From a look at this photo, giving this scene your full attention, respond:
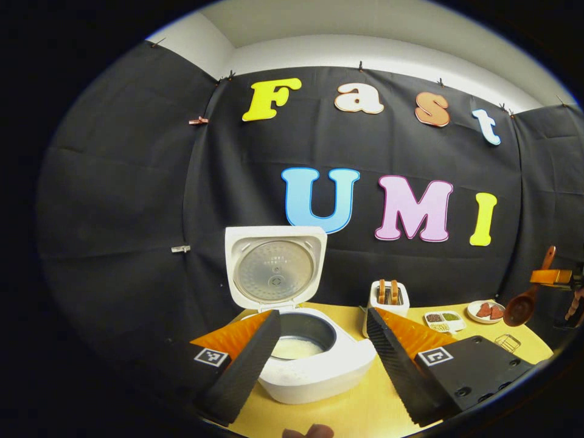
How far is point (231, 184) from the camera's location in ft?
2.876

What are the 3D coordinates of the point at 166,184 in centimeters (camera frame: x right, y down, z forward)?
(-59.8, -18.2, 77.1)

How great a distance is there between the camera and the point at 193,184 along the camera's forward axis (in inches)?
35.25

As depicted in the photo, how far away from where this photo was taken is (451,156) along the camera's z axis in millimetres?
630

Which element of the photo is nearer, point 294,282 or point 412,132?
point 294,282

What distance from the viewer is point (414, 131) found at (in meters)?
0.679

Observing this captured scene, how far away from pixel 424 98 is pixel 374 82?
0.284 m

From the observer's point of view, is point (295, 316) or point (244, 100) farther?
point (244, 100)

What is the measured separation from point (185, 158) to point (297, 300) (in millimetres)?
906

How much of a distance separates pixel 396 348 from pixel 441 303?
0.971m

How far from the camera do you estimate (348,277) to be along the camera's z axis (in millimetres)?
776

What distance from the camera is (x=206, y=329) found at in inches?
35.37

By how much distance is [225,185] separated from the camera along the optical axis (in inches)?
34.74

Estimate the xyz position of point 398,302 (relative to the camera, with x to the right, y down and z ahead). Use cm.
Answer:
(31.6, 29.4, 47.8)

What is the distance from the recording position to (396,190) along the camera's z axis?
716 mm

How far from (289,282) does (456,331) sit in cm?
62.3

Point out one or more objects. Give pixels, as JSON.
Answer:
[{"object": "wooden spoon", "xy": [524, 307]}, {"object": "white rice cooker", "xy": [320, 371]}, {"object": "yellow table", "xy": [356, 407]}, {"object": "small wire rack", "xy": [507, 342]}]

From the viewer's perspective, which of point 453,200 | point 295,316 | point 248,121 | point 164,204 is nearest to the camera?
point 295,316
